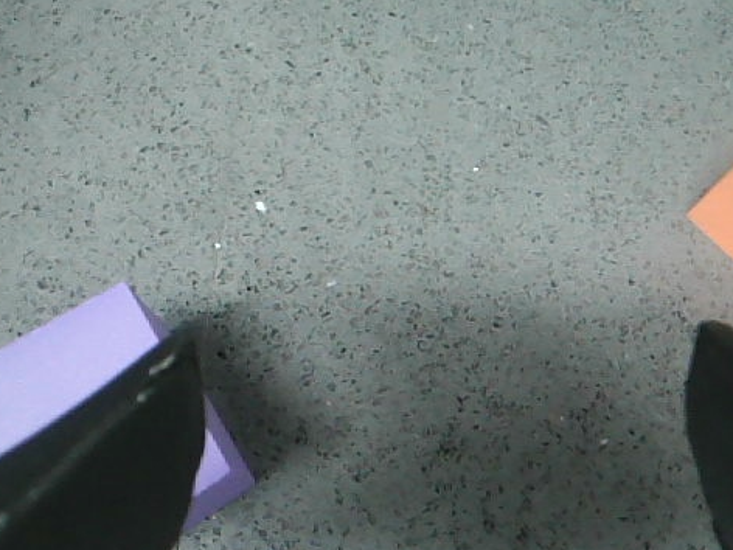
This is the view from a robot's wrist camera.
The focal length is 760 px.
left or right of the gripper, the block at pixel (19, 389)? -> The block at pixel (19, 389)? left.
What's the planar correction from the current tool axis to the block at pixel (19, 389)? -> Move 11.1 cm left and 4.7 cm down.
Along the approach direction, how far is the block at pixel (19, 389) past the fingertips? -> About 6.5 cm along the axis.
